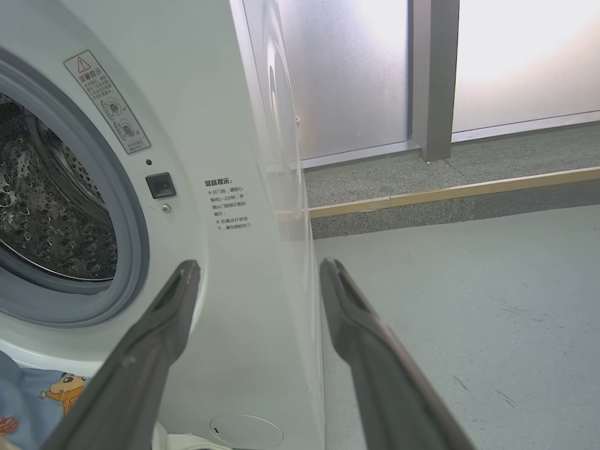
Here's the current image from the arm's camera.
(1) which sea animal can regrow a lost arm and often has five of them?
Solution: a starfish
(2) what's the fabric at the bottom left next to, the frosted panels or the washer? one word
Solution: washer
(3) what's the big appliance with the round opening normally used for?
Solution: it's used for washing clothes and other laundry.
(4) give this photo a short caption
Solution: gripper beside an open front-loading washer
(5) How much distance separates the camera from the raised floor ledge at (486, 188)?
Solution: 95.1 centimetres.
